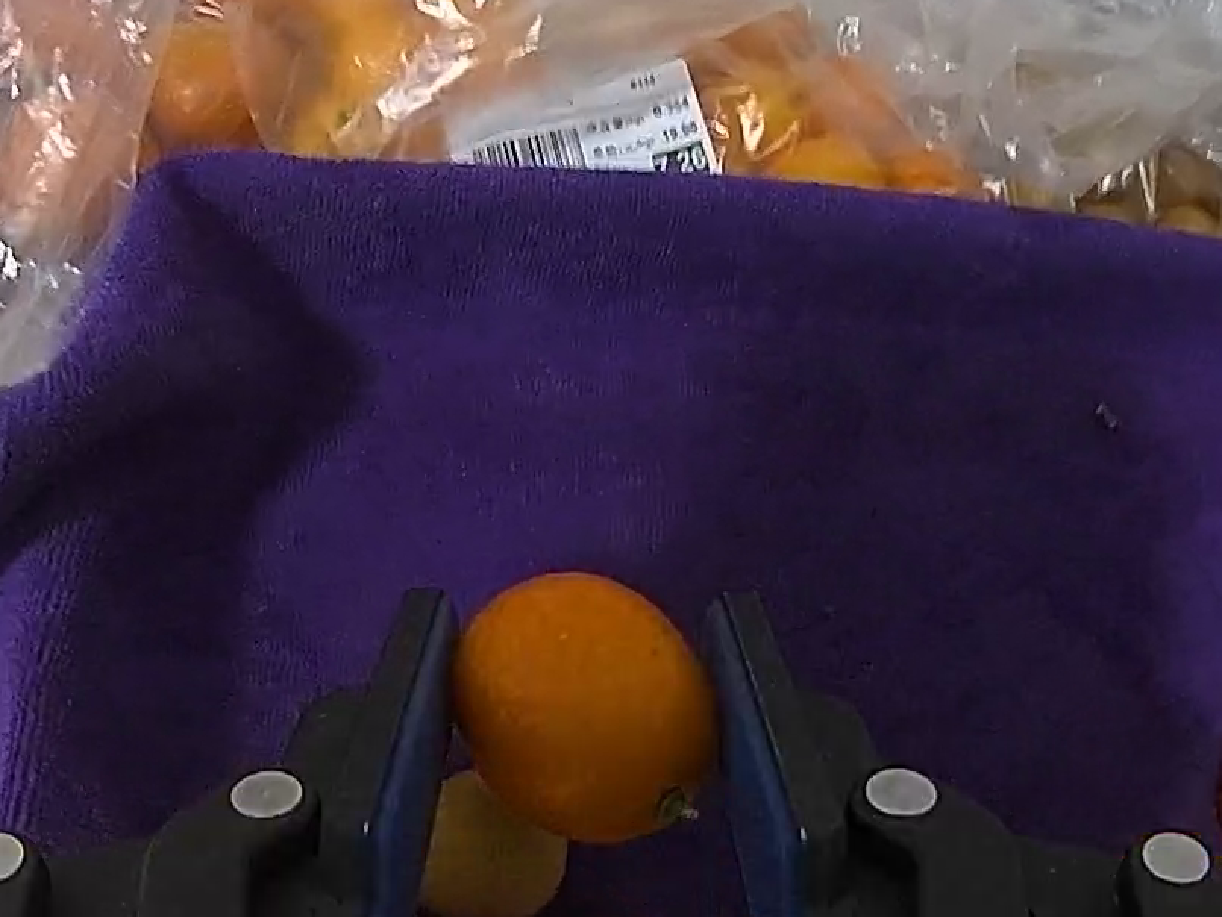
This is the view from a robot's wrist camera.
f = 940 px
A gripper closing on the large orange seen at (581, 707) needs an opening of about 2.8 cm.
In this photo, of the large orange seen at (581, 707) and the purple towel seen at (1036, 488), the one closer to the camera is the large orange.
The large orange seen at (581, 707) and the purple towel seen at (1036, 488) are 13.7 cm apart.
